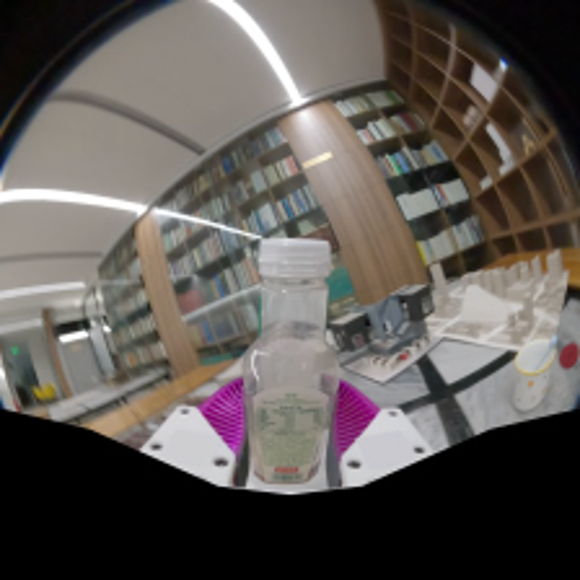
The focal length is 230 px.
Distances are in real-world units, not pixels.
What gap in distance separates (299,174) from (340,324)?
2.16 meters

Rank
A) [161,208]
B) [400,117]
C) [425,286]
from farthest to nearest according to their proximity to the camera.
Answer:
1. [161,208]
2. [400,117]
3. [425,286]

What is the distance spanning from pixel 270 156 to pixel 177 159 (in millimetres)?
1351

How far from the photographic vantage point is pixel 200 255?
9.134 ft

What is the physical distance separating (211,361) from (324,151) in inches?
119.53

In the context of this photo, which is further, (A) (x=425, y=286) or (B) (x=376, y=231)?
(B) (x=376, y=231)

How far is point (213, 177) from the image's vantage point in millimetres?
2663

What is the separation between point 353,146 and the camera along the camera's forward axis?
209.2 centimetres

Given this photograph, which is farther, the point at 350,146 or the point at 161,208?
the point at 161,208

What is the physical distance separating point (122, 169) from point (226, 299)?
239.4 cm

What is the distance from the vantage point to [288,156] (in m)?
2.40

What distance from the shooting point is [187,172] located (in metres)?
2.72

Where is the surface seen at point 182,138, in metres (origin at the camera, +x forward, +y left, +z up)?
(2.152, 1.377, 1.925)

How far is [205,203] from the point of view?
8.920 ft

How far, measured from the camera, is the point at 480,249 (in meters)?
2.04

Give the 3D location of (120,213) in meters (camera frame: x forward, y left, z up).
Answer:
(2.964, 3.001, 1.337)

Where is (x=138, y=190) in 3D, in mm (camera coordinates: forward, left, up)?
(2666, 2362, 1540)

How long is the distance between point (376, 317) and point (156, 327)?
3.62m

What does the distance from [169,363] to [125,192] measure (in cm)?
287.0

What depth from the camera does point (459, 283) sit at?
1147mm

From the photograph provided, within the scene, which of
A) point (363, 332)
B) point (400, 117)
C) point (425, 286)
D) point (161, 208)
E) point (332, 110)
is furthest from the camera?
point (161, 208)

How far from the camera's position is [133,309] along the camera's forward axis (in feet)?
11.31

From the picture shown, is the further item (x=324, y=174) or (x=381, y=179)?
(x=324, y=174)
